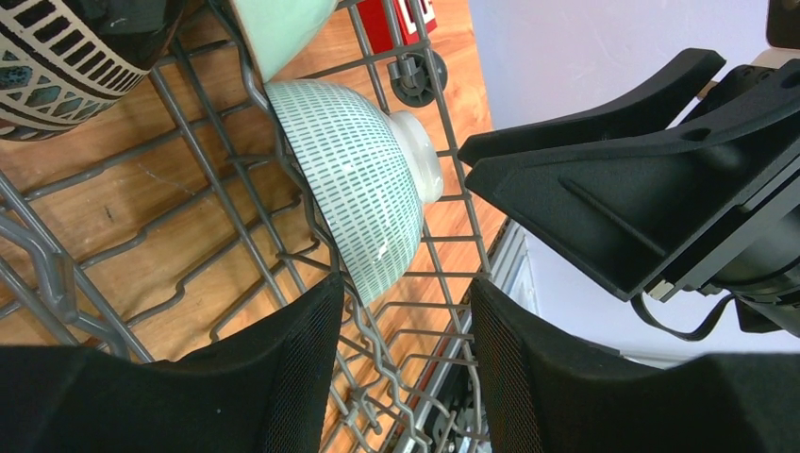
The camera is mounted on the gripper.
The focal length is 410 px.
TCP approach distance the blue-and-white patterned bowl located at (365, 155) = 0.038 metres
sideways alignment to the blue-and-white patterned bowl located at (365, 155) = left: 0.016 metres
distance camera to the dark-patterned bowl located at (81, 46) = 0.085 metres
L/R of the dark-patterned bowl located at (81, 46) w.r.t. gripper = left
